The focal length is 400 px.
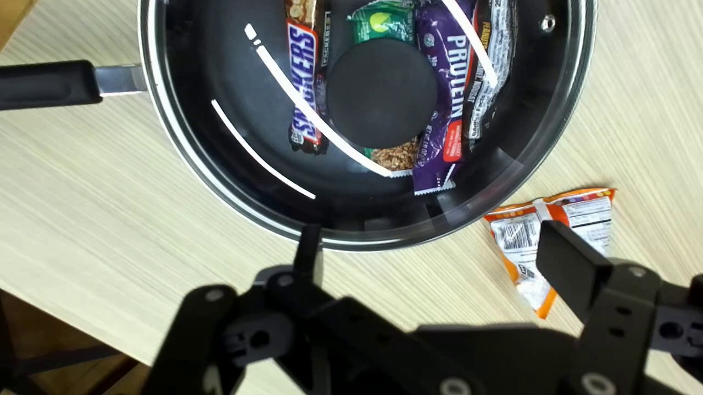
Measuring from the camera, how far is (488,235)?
0.403m

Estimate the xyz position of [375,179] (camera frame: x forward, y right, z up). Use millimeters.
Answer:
(351, 18, 12)

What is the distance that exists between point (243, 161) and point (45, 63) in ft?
0.443

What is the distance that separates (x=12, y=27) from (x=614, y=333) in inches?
16.06

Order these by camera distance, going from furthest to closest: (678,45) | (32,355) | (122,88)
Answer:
(32,355), (678,45), (122,88)

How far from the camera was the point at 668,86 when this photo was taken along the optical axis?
33.8cm

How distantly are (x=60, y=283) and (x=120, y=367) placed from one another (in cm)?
128.7

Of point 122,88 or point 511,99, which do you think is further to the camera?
point 511,99

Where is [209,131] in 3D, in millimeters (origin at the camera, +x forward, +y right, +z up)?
(294, -107, 45)

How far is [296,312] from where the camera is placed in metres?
0.101

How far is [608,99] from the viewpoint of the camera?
340 millimetres

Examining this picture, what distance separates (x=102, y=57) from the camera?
0.300 m

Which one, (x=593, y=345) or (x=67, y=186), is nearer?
(x=593, y=345)

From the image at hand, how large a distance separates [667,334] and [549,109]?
0.176m

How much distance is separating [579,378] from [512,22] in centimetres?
26.0

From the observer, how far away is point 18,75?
22.6 centimetres

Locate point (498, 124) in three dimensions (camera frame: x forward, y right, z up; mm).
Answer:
(304, 108, 52)

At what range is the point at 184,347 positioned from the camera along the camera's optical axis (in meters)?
0.086

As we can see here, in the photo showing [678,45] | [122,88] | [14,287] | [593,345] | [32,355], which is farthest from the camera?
[32,355]

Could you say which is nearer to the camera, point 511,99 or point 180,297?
point 511,99

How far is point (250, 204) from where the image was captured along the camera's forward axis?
293mm

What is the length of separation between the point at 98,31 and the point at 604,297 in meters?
0.345

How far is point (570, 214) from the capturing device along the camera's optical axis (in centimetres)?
36.8
